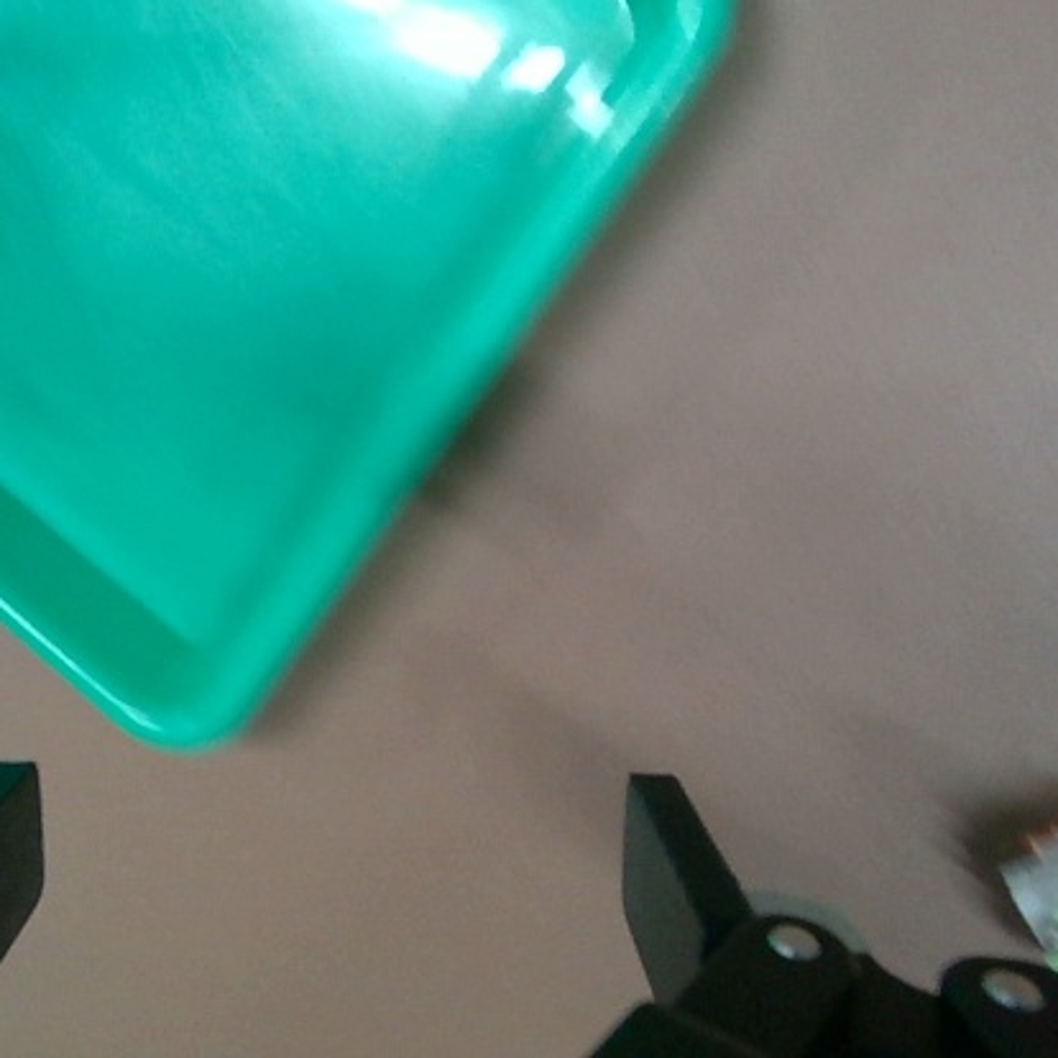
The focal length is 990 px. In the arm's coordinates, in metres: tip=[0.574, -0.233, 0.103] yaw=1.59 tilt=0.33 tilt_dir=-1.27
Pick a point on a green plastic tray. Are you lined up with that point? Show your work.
Green plastic tray: at (300, 106)
Going straight down, the gripper lands at: (486, 616)
Offset right in the picture ~ -0.045 m
Offset up in the picture ~ 0.133 m
Picture right, in the arm's axes = (cos(yaw), sin(yaw)) = (cos(1.59), sin(1.59)) = (-0.019, 1.000)
Picture up, in the arm's axes = (-sin(yaw), cos(yaw)) = (-1.000, -0.019)
Move = offset right * picture right + offset up * picture up = -0.045 * (-0.019, 1.000) + 0.133 * (-1.000, -0.019) = (-0.132, -0.048) m
Goal = tip + move = (0.574, -0.233) + (-0.132, -0.048) = (0.442, -0.281) m
Length of the move = sqrt((-0.132)**2 + (-0.048)**2) = 0.140 m
Lined up (within 0.02 m)? 0.140 >= 0.02, so no
